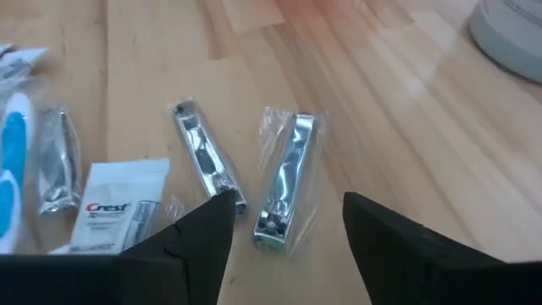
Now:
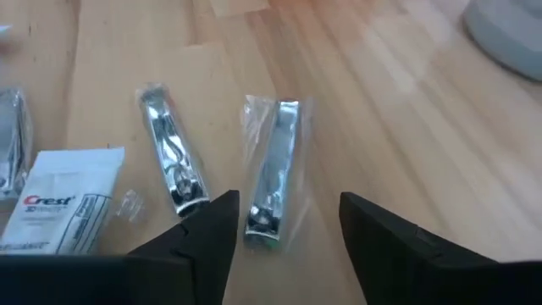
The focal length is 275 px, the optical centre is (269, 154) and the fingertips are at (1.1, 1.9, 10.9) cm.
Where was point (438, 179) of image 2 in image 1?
[451, 178]
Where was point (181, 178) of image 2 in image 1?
[220, 184]
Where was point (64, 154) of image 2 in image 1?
[116, 166]
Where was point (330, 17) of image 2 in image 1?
[342, 28]
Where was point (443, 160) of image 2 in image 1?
[455, 160]
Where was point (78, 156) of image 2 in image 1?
[128, 167]
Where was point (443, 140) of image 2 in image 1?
[453, 141]
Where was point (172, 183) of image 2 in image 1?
[211, 188]
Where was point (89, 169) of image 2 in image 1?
[139, 178]
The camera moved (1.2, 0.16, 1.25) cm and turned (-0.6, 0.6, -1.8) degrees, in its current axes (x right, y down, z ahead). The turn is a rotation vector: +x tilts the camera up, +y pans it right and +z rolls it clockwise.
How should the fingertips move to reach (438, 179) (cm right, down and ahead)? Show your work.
In image 1: (451, 178)
Lens distortion: small
Corrected for the turn = (451, 178) rotated by (0.6, -0.6, 1.8) degrees = (446, 181)
Disparity in x = 446 − 438 = 8 px, too small to triangulate
Estimated depth ≈ 12.9 cm
Right of the camera = (x − centre x) × depth ÷ focal length = (438 − 269) × 12.9 ÷ 275 = 7.9 cm
Down from the camera = (y − centre y) × depth ÷ focal length = (179 − 154) × 12.9 ÷ 275 = 1.2 cm
Offset = (right, down, depth) − fingertips = (7.9, 1.2, 12.9) − (1.1, 1.9, 10.9) = (6.8, -0.7, 2.0) cm
If I closed now, would that point be between the fingertips? no
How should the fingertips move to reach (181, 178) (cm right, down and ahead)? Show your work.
In image 1: (220, 184)
Lens distortion: small
Corrected for the turn = (220, 184) rotated by (0.6, -0.6, 1.8) degrees = (216, 180)
Disparity in x = 216 − 181 = 35 px
Pixels from centre = 216 − 269 = -53 px
Depth = (focal length × move right − pixels from centre × move ahead) ÷ disparity = (275 × 1.2 − (-53) × 1.25) ÷ 35 = (330 − (-66.25)) ÷ 35 = 396.25 ÷ 35 = 11.3 cm
Right of the camera = (x − centre x) × depth ÷ focal length = (181 − 269) × 11.3 ÷ 275 = -3.6 cm
Down from the camera = (y − centre y) × depth ÷ focal length = (178 − 154) × 11.3 ÷ 275 = 1.0 cm
Offset = (right, down, depth) − fingertips = (-3.6, 1.0, 11.3) − (1.1, 1.9, 10.9) = (-4.7, -0.9, 0.4) cm
If I closed now, would that point be between the fingertips? maybe
